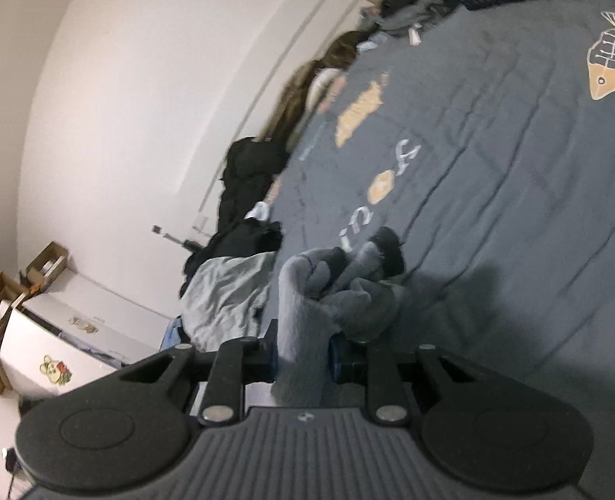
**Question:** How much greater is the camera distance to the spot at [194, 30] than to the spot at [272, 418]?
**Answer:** 1265 mm

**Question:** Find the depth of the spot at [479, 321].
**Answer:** 191 mm

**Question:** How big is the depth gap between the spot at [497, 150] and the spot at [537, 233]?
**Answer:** 68 mm

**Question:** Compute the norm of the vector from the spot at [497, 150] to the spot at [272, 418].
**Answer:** 301 mm

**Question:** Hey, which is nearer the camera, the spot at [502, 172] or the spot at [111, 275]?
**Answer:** the spot at [502, 172]

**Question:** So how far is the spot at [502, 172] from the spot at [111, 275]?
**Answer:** 2652 mm

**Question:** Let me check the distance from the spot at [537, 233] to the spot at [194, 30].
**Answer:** 1948 mm

